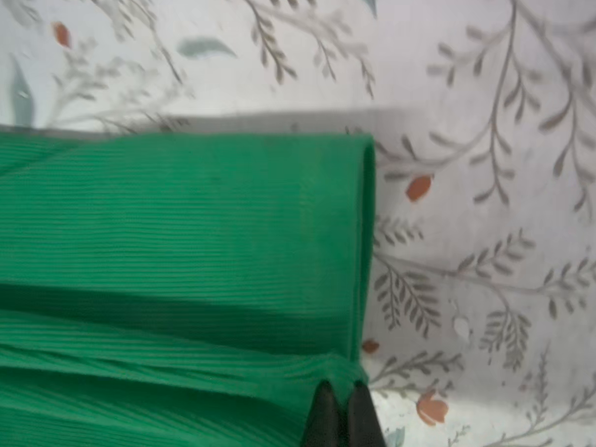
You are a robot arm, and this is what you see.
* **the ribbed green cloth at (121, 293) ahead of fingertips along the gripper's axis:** 4 centimeters.
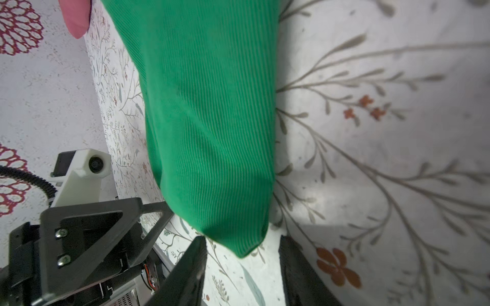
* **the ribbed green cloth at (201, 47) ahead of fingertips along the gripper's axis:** 4 centimeters.
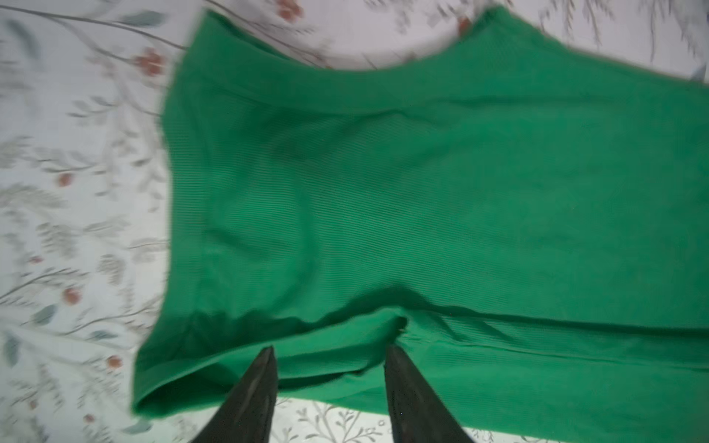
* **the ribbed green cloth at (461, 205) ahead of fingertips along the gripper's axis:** 10 centimeters.
